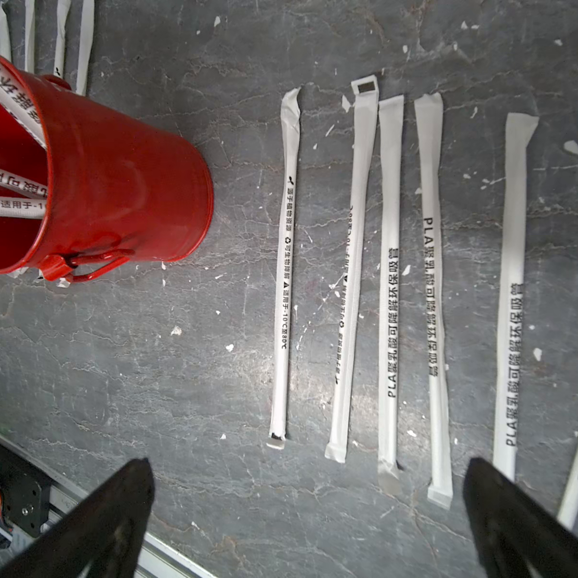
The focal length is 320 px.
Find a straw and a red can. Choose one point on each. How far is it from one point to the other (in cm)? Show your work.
Straw: pixel (36, 189), depth ≈ 17.7 cm
Red can: pixel (125, 175), depth ≈ 17.4 cm
Difference in the image plane ≈ 5.1 cm
Depth difference = 17.7 − 17.4 = 0.3 cm
Distance = √(difference in the image plane² + depth difference²) = √(5.1² + 0.3²) = 5.1 cm
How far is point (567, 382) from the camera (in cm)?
18.2
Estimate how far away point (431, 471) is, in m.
0.212
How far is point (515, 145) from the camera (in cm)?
17.5
